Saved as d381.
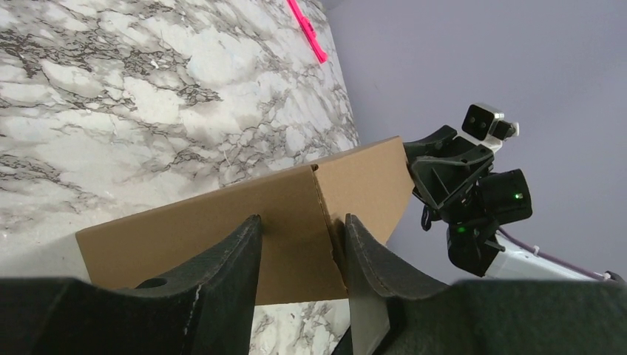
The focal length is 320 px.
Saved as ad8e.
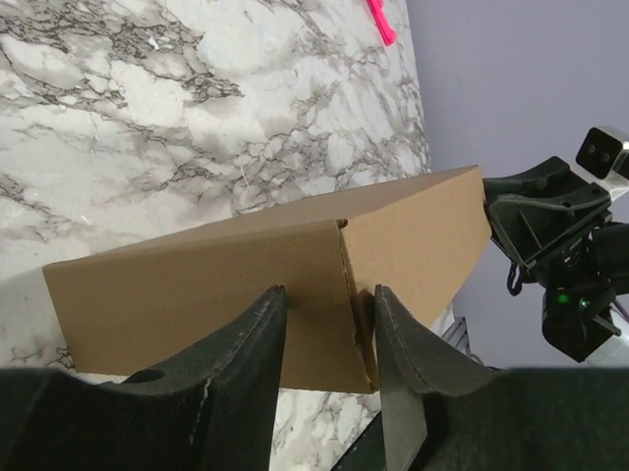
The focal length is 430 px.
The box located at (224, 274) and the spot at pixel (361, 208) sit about 61 mm from each other.
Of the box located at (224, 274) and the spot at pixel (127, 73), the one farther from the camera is the spot at pixel (127, 73).
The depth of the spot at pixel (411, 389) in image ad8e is 63 mm.
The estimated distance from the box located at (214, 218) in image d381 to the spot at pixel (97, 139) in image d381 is 148 mm.
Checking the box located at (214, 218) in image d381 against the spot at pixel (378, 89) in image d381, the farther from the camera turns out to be the spot at pixel (378, 89) in image d381.
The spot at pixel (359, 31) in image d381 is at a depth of 901 mm.
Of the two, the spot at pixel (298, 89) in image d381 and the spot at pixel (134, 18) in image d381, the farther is the spot at pixel (298, 89) in image d381.
